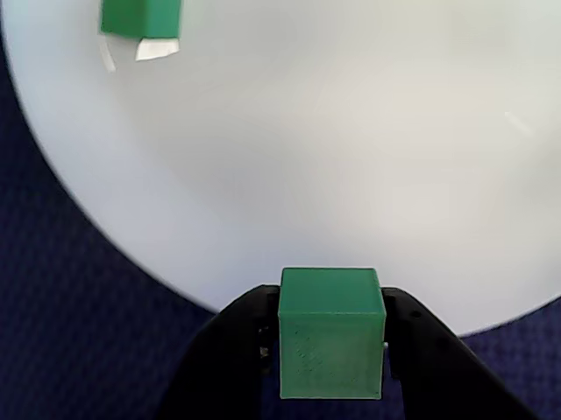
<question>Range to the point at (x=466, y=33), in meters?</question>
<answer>~0.146 meters</answer>
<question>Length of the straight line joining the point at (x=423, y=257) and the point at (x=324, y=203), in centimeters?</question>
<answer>~4.2 centimeters</answer>
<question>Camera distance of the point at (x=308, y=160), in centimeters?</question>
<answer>~17.8 centimeters</answer>
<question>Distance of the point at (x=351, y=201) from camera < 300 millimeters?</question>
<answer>yep</answer>
